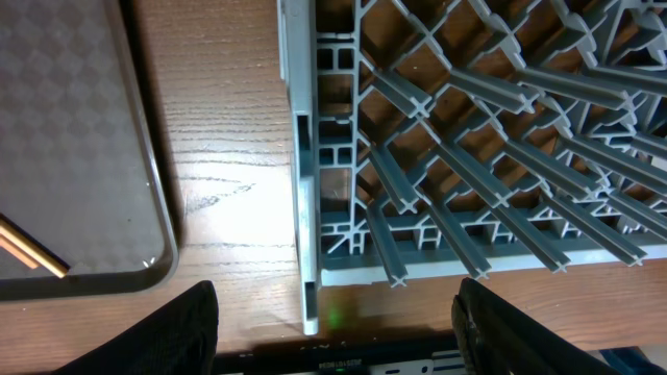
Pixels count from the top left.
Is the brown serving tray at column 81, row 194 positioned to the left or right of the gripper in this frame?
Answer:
left
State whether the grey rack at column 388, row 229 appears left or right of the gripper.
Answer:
right
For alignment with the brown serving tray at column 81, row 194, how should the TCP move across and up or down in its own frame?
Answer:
left: 19.0 cm, down: 4.0 cm
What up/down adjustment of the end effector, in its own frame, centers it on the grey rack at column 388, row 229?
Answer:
down: 6.0 cm
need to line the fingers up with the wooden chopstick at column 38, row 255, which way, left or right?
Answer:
left
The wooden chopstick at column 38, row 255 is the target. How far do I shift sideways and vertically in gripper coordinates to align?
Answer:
left: 23.7 cm, down: 9.2 cm
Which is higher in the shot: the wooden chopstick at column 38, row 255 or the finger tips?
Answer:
the wooden chopstick at column 38, row 255
